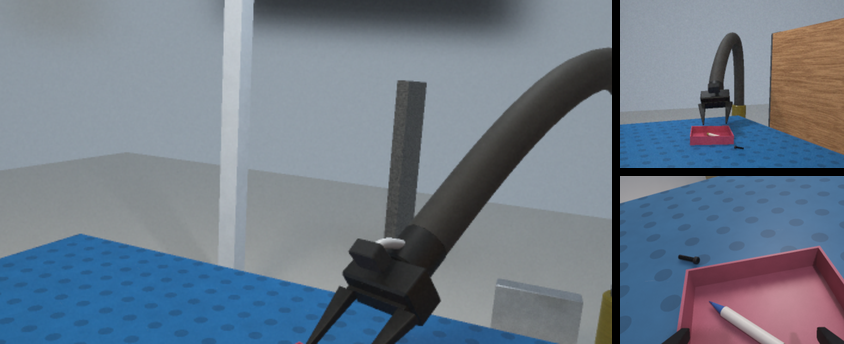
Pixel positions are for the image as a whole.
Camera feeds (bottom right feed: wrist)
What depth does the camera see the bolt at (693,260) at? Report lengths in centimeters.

Around 25.0 cm

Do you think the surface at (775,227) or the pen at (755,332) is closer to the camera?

The pen at (755,332)

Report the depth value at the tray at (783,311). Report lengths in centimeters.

Around 17.7 cm

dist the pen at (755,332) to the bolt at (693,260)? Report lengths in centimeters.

Around 12.7 cm

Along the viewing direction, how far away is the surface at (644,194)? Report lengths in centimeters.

Around 252.6 cm

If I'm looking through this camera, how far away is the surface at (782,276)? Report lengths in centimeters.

Around 21.0 cm

